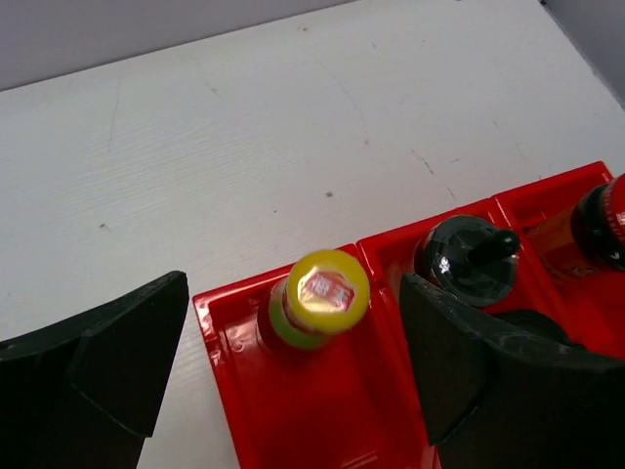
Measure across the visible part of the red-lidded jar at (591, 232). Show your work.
Actual span: about 5.2 cm
Opposite edges: (576, 206), (614, 270)
Span in pixels = sqrt((614 - 576)^2 + (270 - 206)^2) = 74 px
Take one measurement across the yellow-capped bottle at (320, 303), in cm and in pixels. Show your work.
Actual span: about 3.1 cm
Opposite edges: (295, 265), (340, 332)
Span in pixels = sqrt((340 - 295)^2 + (332 - 265)^2) = 81 px
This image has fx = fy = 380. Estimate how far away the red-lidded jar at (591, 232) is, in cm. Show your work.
Depth = focal length * actual span / span in pixels = 380 * 5.2 / 74 = 26.7 cm
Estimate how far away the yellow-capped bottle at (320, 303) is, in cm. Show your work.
Depth = focal length * actual span / span in pixels = 380 * 3.1 / 81 = 14.5 cm
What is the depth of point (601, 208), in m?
0.254
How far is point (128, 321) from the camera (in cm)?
10.2
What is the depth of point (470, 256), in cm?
24.1
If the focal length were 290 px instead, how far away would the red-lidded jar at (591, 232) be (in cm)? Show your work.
Depth = focal length * actual span / span in pixels = 290 * 5.2 / 74 = 20.4 cm
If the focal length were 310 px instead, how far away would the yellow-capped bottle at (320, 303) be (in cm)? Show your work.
Depth = focal length * actual span / span in pixels = 310 * 3.1 / 81 = 11.9 cm
